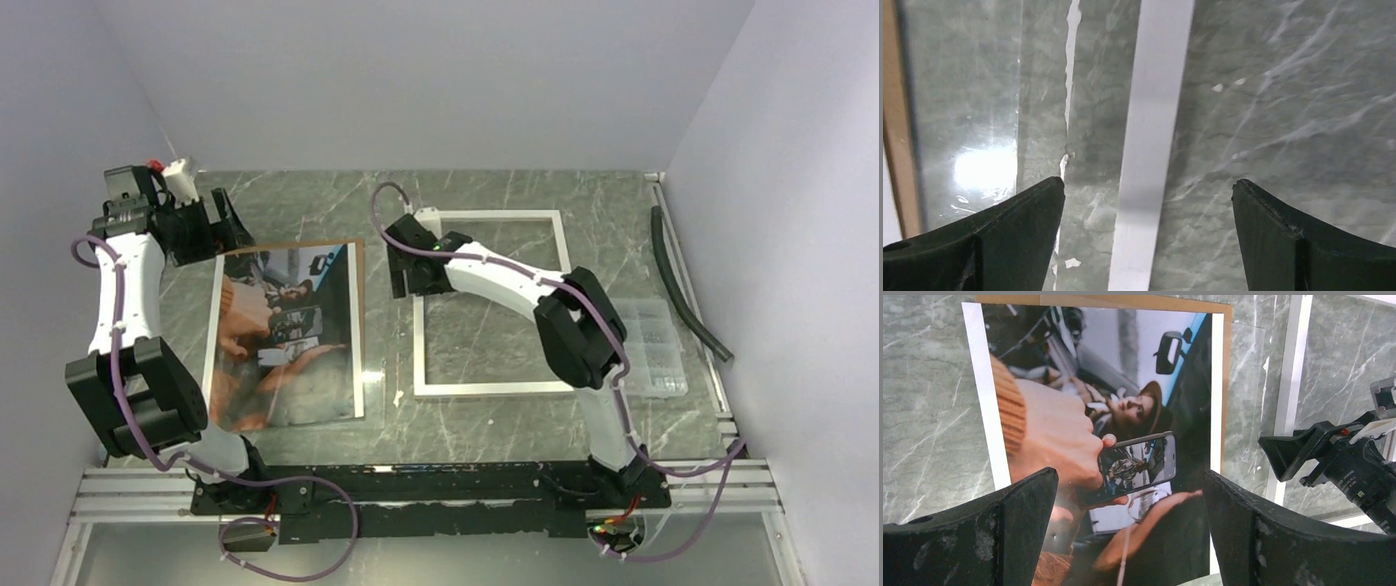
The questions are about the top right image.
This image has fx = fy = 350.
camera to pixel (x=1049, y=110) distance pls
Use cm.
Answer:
16.8cm
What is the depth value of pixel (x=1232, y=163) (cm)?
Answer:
17.2cm
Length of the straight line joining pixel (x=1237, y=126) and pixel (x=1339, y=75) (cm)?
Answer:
5.4cm
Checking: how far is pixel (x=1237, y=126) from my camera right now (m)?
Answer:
0.166m
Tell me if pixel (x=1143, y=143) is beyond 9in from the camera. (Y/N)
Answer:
N
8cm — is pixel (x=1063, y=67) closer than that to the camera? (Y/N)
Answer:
N
